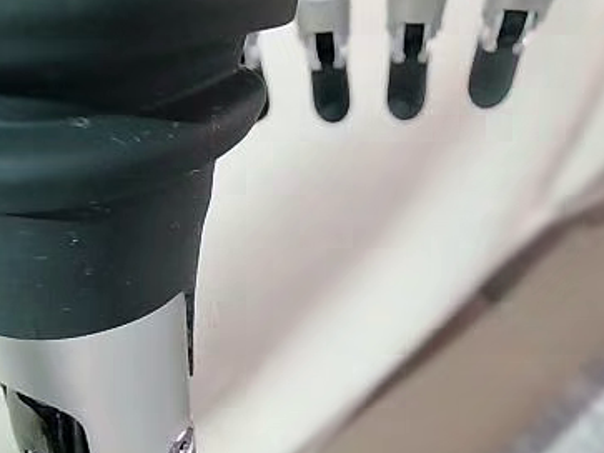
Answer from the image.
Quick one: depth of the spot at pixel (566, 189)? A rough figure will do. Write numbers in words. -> Three hundred fifteen millimetres
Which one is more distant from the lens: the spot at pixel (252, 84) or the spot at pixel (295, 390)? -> The spot at pixel (295, 390)
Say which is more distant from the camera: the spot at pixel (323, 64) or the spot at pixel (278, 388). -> The spot at pixel (278, 388)
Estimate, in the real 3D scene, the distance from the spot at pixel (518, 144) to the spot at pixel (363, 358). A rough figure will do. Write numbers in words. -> One hundred fifty-six millimetres
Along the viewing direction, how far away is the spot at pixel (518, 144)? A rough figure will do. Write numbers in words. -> Three hundred eight millimetres
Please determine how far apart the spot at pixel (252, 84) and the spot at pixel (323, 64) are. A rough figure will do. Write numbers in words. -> One hundred one millimetres
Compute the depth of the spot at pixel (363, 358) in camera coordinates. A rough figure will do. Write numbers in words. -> Three hundred three millimetres
